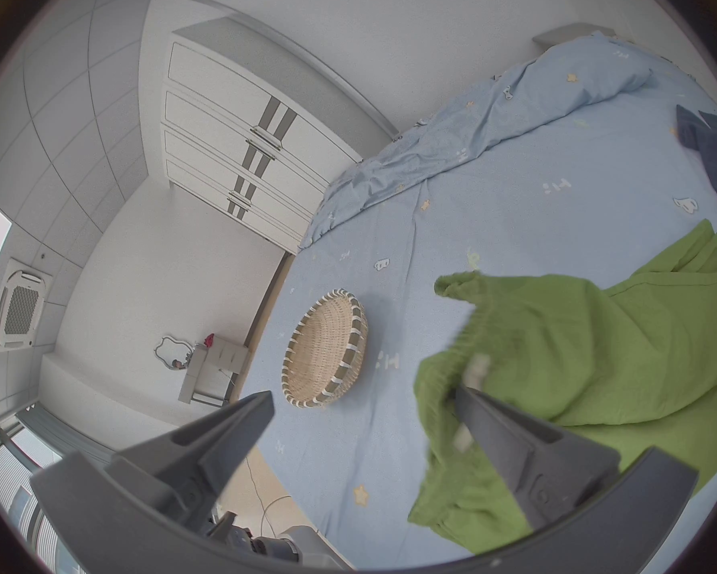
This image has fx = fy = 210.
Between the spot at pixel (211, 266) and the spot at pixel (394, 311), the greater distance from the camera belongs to the spot at pixel (211, 266).
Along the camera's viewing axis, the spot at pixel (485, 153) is 1.4 ft out.
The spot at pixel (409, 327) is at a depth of 1.2 ft.
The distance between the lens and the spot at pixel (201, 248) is 8.5 ft.
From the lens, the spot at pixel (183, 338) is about 7.8 ft away.
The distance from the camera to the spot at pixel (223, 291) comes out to 9.0 ft.
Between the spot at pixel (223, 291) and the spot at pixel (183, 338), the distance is 3.0 ft.
